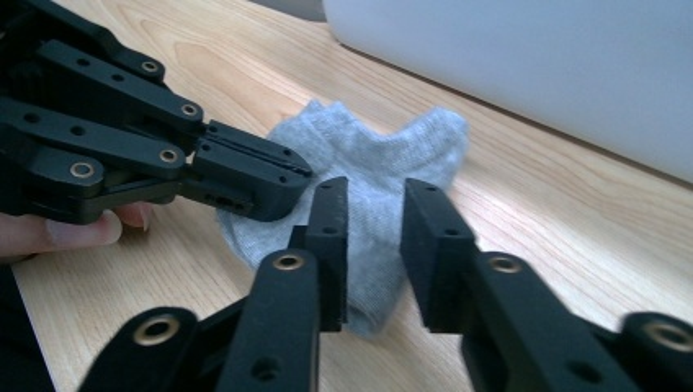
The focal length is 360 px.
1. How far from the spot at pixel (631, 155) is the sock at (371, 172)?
It comes to 11 cm.
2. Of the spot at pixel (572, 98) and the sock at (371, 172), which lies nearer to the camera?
Pretty sure it's the sock at (371, 172).
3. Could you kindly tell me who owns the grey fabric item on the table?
I'm sorry, but I can't tell who owns it from the photo.
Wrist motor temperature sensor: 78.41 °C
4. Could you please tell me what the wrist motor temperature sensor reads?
78.41 °C
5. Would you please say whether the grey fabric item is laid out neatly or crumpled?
Crumpled
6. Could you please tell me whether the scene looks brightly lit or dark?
Brightly lit
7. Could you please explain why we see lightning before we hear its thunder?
Light travels much faster through air than sound does.
